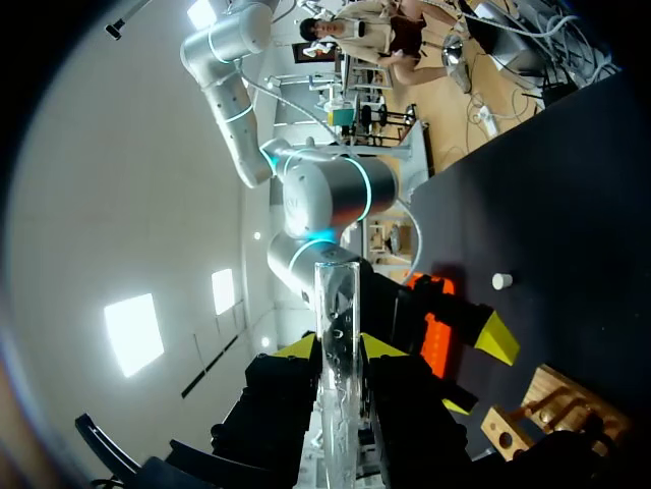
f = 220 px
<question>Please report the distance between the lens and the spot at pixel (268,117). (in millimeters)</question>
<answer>Around 4486mm.</answer>
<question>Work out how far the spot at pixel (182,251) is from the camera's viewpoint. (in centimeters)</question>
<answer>The camera is 199.2cm from the spot at pixel (182,251).</answer>
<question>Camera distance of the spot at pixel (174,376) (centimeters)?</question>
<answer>149.3cm or so.</answer>
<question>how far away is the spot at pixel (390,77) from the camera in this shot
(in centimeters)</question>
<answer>I'd estimate 259.7cm.</answer>
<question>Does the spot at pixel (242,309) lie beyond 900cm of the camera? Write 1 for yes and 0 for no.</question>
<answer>0</answer>
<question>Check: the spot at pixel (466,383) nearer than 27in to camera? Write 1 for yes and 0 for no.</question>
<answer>1</answer>
